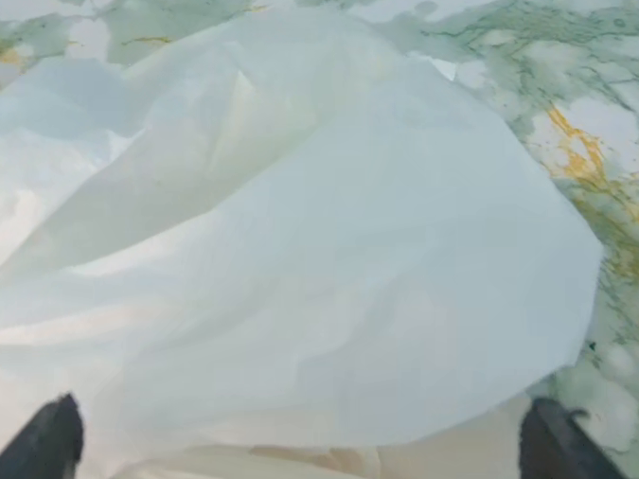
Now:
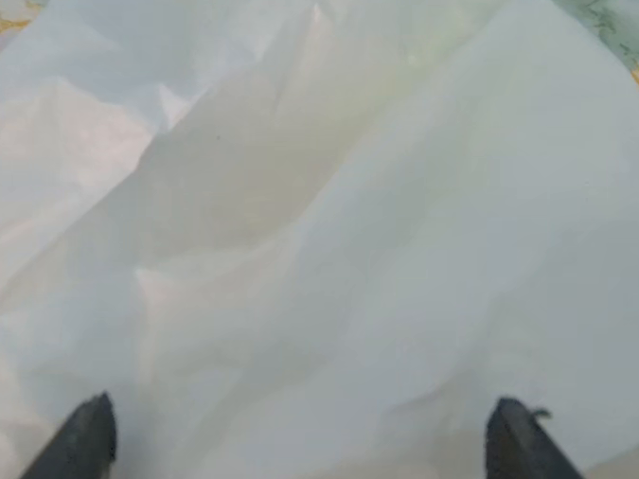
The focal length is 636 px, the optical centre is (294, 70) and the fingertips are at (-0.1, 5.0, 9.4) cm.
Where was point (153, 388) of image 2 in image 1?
[106, 392]
